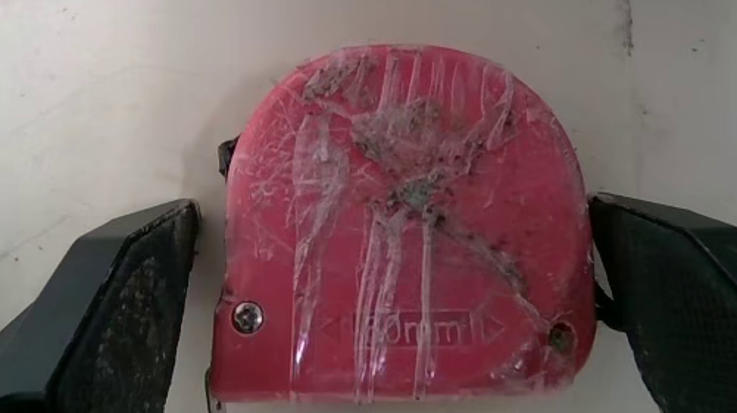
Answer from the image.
[INFO] the tape measure width estimate: 54 mm
